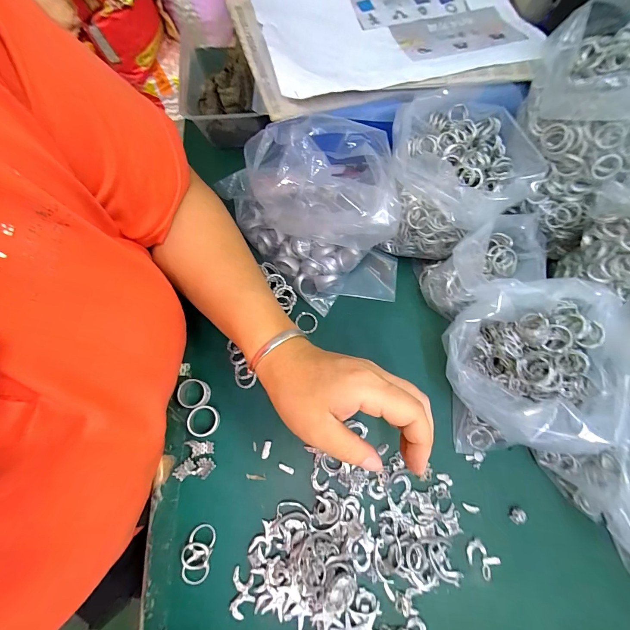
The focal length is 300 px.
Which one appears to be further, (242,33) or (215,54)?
(215,54)

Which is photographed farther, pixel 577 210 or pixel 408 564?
pixel 577 210

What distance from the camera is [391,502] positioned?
0.919 feet

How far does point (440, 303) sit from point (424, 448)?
0.524ft

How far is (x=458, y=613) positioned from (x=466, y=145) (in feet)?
1.378

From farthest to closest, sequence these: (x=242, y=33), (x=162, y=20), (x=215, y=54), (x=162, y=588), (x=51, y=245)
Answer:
(x=162, y=20), (x=215, y=54), (x=242, y=33), (x=162, y=588), (x=51, y=245)

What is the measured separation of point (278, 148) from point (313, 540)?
0.389 meters

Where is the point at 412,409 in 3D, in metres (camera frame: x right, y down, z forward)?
(0.060, 0.058, 0.187)

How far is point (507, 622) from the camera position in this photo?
26.0 centimetres

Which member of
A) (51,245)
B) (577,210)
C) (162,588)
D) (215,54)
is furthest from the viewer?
(215,54)

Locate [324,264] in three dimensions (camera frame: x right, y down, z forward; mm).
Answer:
(10, -54, 325)

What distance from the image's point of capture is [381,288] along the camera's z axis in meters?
0.347

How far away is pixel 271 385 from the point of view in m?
0.211

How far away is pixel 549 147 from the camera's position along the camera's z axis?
0.281 meters

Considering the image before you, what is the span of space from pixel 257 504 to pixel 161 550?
89mm

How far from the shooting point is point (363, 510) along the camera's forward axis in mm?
279

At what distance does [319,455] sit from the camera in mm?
289

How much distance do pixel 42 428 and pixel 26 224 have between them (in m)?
0.104

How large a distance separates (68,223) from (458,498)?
1.199 ft

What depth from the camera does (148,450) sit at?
0.744 feet

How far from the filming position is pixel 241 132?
38.8 cm

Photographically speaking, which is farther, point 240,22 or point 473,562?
point 240,22

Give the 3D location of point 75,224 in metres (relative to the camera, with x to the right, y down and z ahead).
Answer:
(-0.124, -0.047, 0.156)
